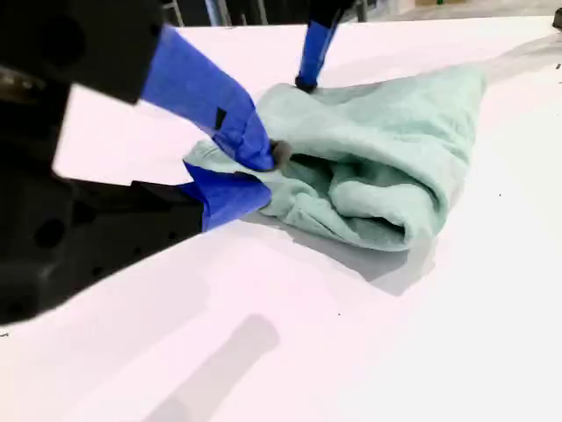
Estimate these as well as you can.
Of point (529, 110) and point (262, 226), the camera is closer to point (262, 226).
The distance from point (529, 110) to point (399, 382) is 21.0 centimeters.
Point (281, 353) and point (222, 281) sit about 4.4 centimeters from each other.
